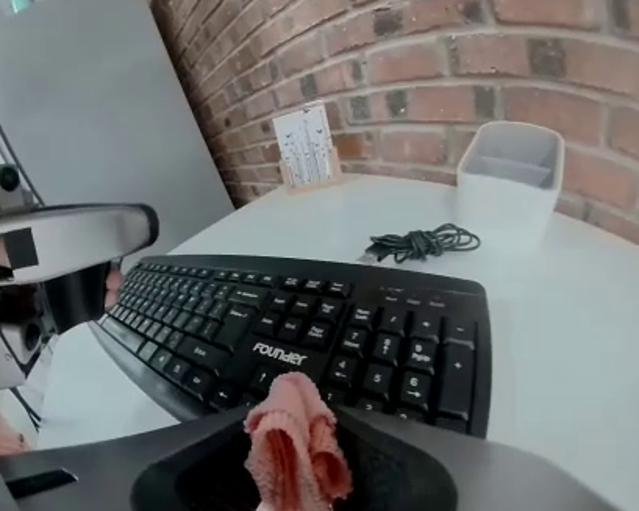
What is the depth value of pixel x=214, y=246? 12.9in
Determine whether the cloth @ x=297, y=458 is located at a distance greater than 4.5in from the camera. no
I want to know how far the keyboard @ x=317, y=327 is from the camera. 5.6in
Which has more distance from the camera: pixel x=477, y=141 or pixel x=483, y=430? pixel x=477, y=141
What depth would a depth sensor at the camera report for pixel x=117, y=378? 6.1in
